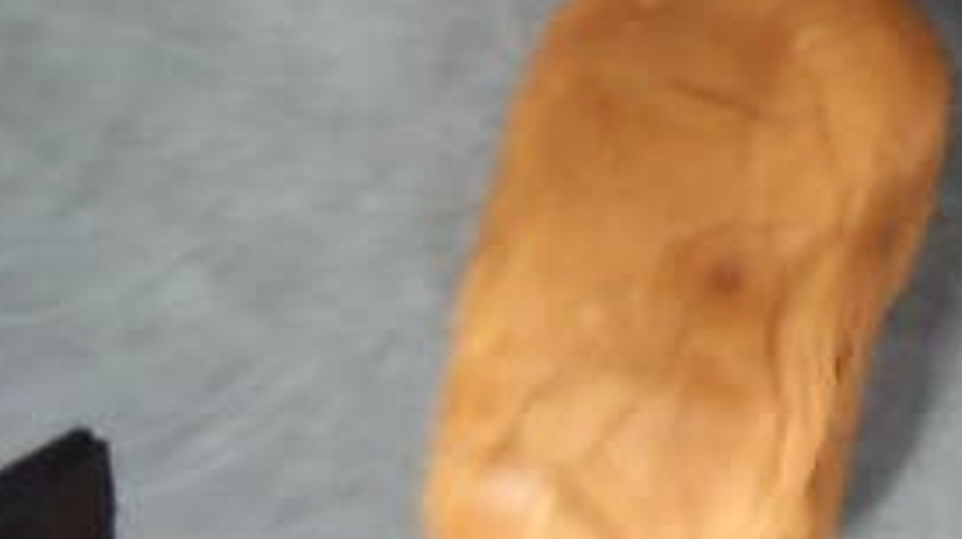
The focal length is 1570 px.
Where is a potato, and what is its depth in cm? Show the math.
Location: (690, 320)
Endpoints: (471, 260), (866, 379)
Size in the image = √((866 - 471)² + (379 - 260)²) = 413 px
Real size ≈ 4.5 cm
Depth = focal length × real size / size in the image = 1570 × 4.5 / 413 = 17.1 cm
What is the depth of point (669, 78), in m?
0.17
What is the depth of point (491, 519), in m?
0.17
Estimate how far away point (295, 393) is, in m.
0.22
